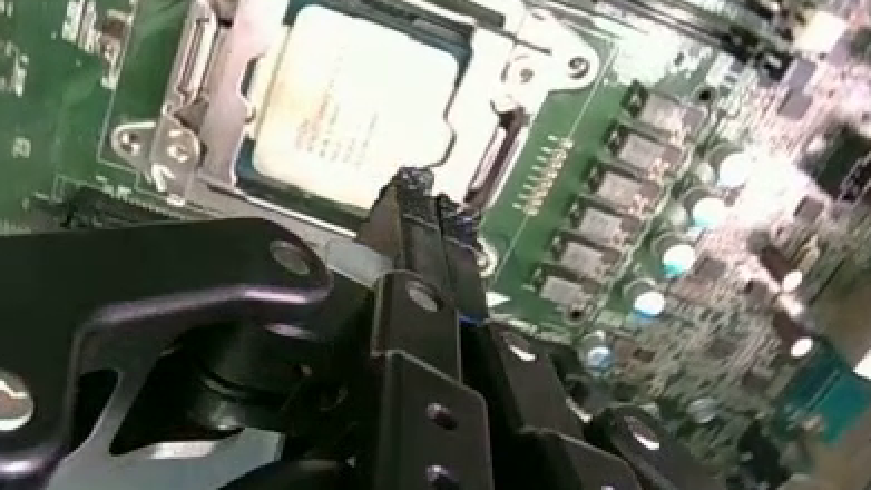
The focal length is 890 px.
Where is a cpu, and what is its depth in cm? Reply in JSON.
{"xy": [346, 101], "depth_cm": 20.4}
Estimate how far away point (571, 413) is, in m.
0.113
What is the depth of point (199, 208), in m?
0.224
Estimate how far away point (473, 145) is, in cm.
21.0
